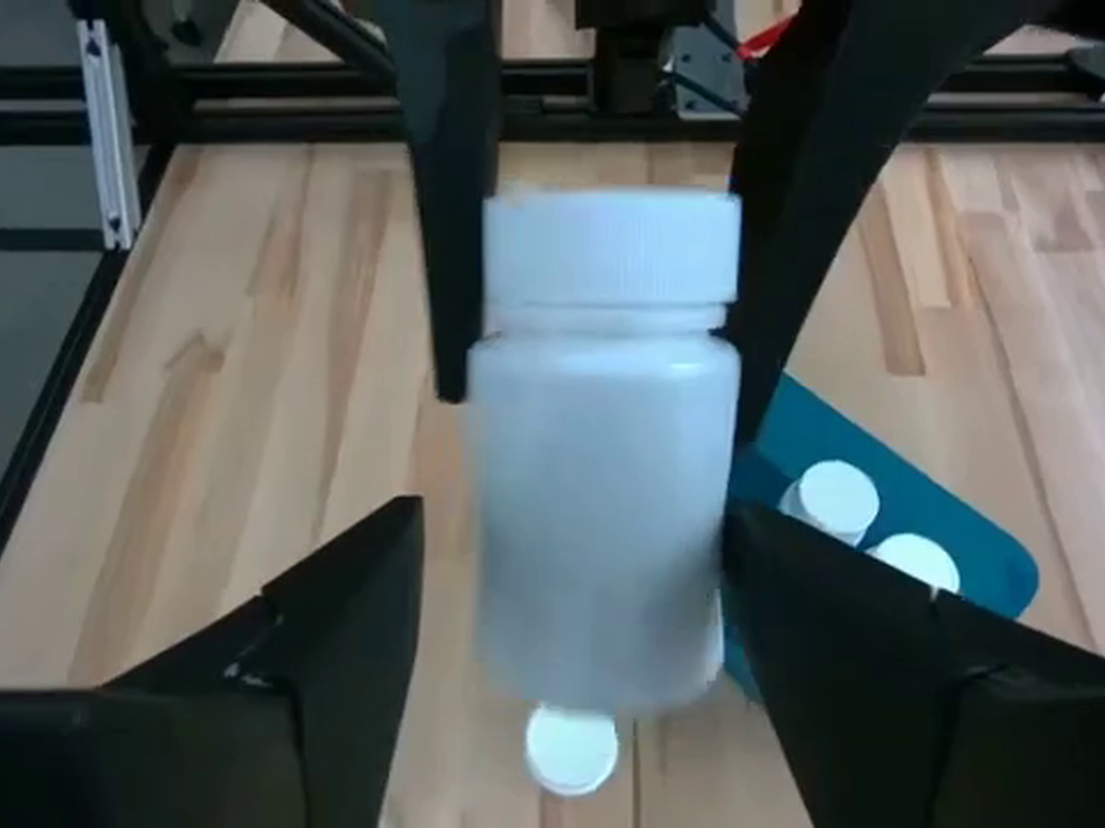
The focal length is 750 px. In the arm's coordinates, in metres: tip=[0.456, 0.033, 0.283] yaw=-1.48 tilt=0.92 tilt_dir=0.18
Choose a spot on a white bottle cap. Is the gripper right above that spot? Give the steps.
White bottle cap: pixel (572, 737)
Spot straight below the gripper: (591, 537)
Gap right in the picture ≈ -0.016 m
Gap up in the picture ≈ 0.005 m (measured parallel to the ground, though from here the point appears below the landing spot)
Picture right, in the arm's axes = (cos(yaw), sin(yaw)) = (cos(-1.48), sin(-1.48)) = (0.091, -0.996)
Picture up, in the arm's axes = (-sin(yaw), cos(yaw)) = (0.996, 0.091)
Move = gap right × picture right + gap up × picture up = -0.016 × (0.091, -0.996) + 0.005 × (0.996, 0.091) = (0.004, 0.016) m
Target = tip + move = (0.456, 0.033) + (0.004, 0.016) = (0.460, 0.049) m
Length of the move = √(0.004² + 0.016²) = 0.016 m
Lined up (within 0.02 m)? 0.016 < 0.02, so yes
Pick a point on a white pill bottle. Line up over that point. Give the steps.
White pill bottle: pixel (601, 392)
Spot straight below the gripper: (591, 537)
Gap right in the picture ≈ 0.003 m
Gap up in the picture ≈ 0.008 m
Picture right, in the arm's axes = (cos(yaw), sin(yaw)) = (cos(-1.48), sin(-1.48)) = (0.091, -0.996)
Picture up, in the arm's axes = (-sin(yaw), cos(yaw)) = (0.996, 0.091)
Move = gap right × picture right + gap up × picture up = 0.003 × (0.091, -0.996) + 0.008 × (0.996, 0.091) = (0.008, -0.002) m
Target = tip + move = (0.456, 0.033) + (0.008, -0.002) = (0.464, 0.031) m
Length of the move = √(0.008² + (-0.002)²) = 0.008 m
Lined up before the move (within 0.02 m)? 0.008 < 0.02, so yes
